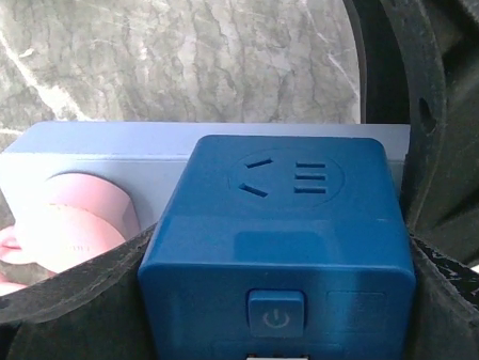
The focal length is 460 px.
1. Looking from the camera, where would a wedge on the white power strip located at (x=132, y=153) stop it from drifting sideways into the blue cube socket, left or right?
Right.
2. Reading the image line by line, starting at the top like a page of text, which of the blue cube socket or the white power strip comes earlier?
The white power strip.
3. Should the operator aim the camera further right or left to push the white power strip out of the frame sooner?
Right.
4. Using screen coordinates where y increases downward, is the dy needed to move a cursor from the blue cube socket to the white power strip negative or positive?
Negative.
